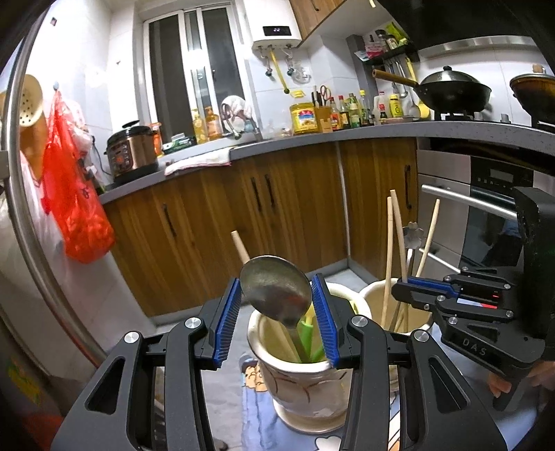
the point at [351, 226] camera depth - 108.4 cm
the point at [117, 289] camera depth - 77.9 cm
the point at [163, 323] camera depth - 101.8 cm
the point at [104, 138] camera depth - 85.4 cm
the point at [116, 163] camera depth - 76.0 cm
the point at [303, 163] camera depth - 94.9 cm
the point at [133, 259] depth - 85.6 cm
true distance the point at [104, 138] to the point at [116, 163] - 34.1 cm
